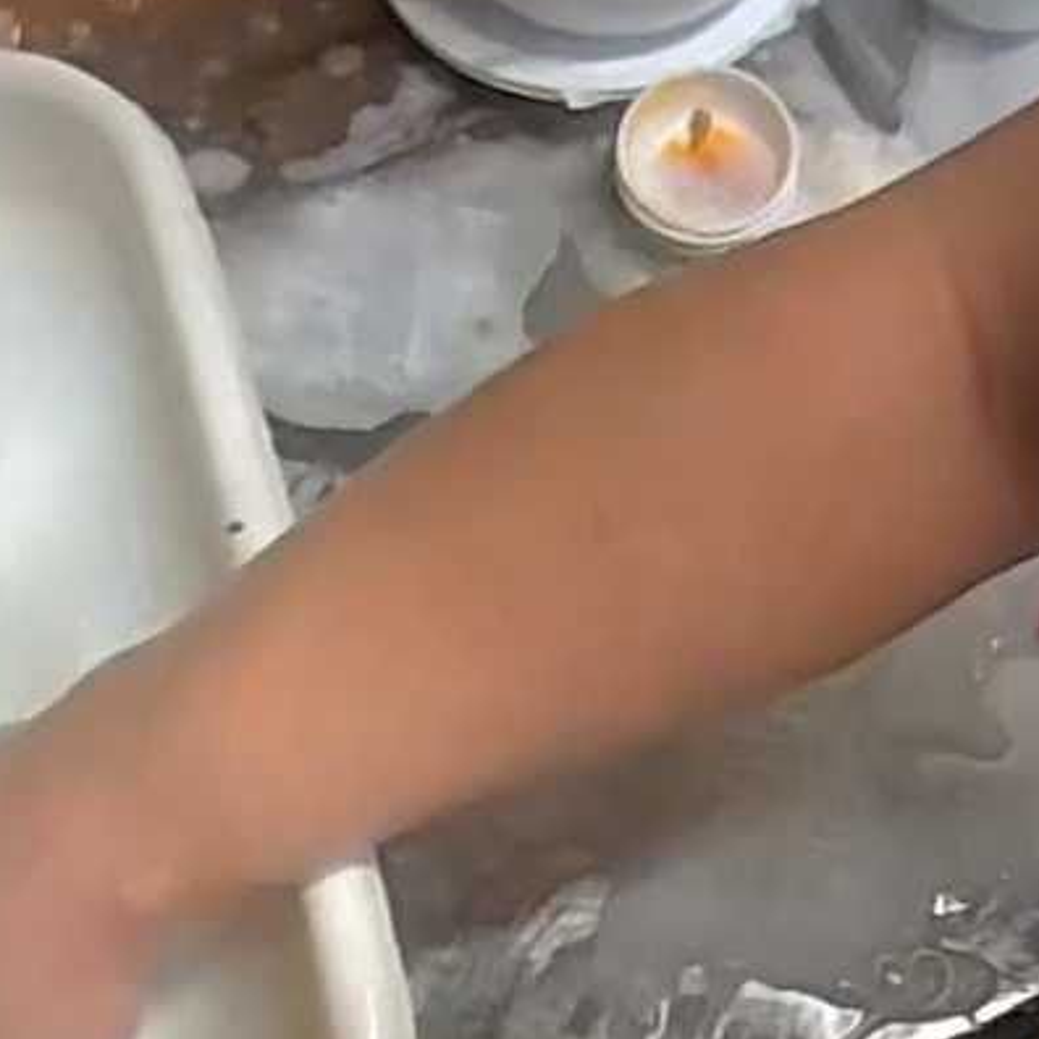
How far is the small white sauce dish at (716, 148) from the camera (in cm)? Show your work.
Edge pixels: (612, 158), (799, 158)
Actual size ≈ 7.9 cm
Size in pixels = 799 − 612 = 187 px
Focal length ≈ 1530 px
Depth = focal length × actual size / size in pixels = 1530 × 7.9 / 187 = 64.6 cm
